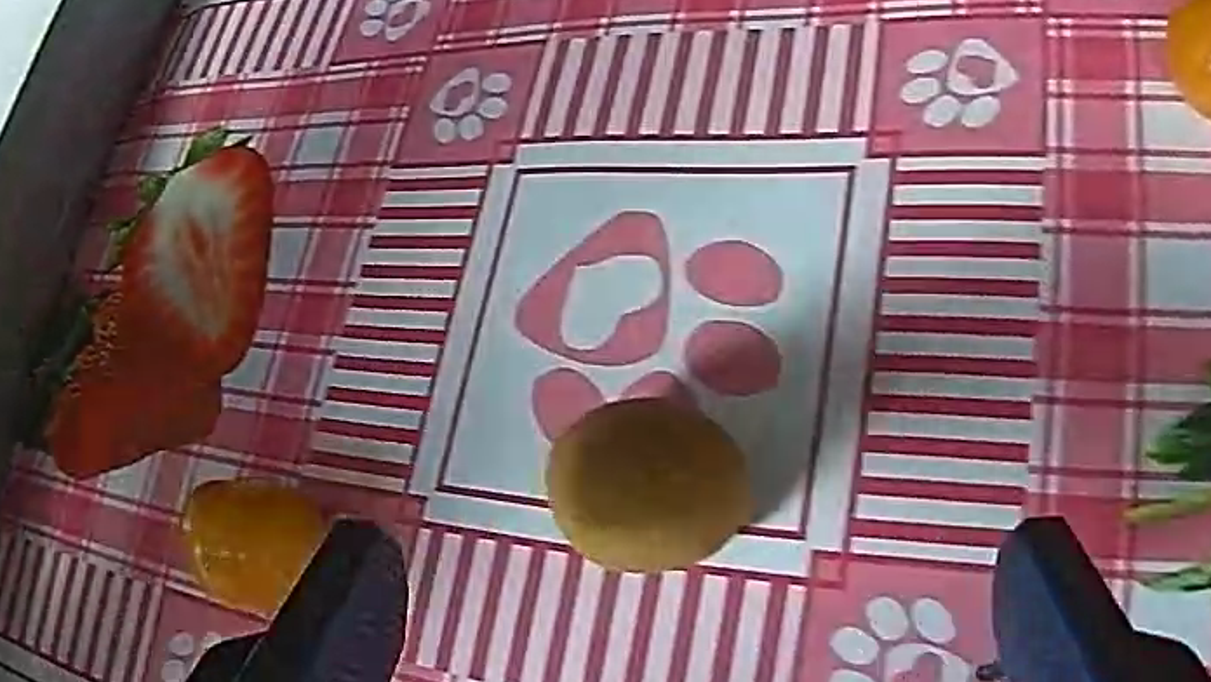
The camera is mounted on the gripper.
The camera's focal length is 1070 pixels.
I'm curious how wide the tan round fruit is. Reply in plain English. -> Roughly 2.8 centimeters.
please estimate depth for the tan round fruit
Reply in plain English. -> About 14.3 centimeters.
